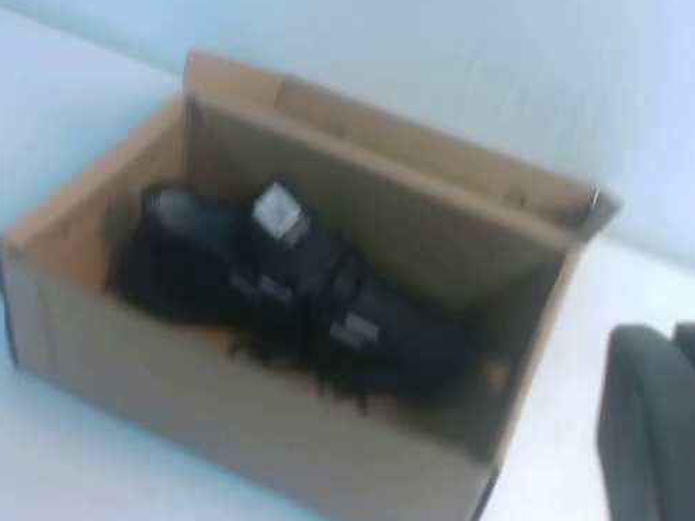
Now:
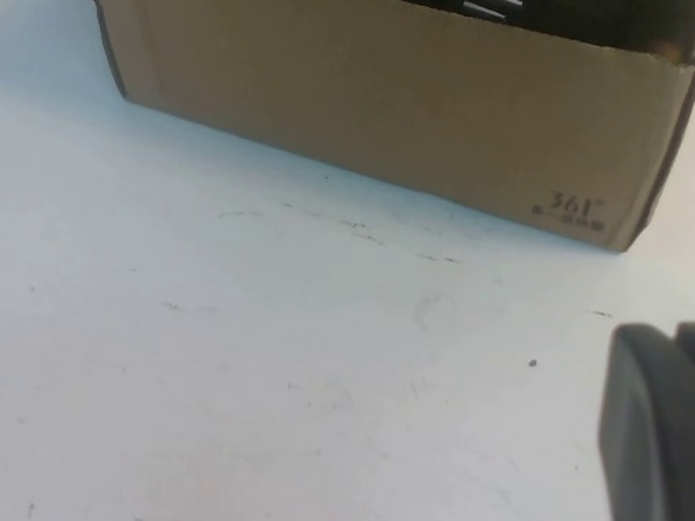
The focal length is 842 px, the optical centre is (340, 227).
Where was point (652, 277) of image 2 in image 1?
out of view
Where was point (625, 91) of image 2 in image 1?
[440, 479]
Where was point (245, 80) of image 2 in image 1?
[131, 389]
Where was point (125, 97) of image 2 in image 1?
[17, 368]
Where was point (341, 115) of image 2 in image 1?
[213, 433]
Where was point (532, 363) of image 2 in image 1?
out of view
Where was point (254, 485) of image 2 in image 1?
out of view
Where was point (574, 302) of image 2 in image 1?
out of view
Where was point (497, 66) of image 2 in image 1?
[343, 438]
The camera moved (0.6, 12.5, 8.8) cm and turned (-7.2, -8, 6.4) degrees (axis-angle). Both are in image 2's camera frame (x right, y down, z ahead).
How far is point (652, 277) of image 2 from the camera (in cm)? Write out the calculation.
Same point in image 1: out of view, so can't triangulate
Depth ≈ 44.0 cm
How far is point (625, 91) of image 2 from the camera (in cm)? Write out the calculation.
Same point in image 1: (440, 479)
Lens distortion: small
With the camera's turn undone = (440, 479) rotated by (7.2, 8, -6.4) degrees = (579, 354)
Parallax in y = 354 − 91 = 263 px
Pixels from centre = 354 − 227 = 127 px
Depth = (focal length × move down − pixels from centre × move ahead) / parallax = (842 × 12.5 − 127 × 8.8) / 263 = (10525 − 1117.6) / 263 = 9407.4 / 263 = 35.8 cm
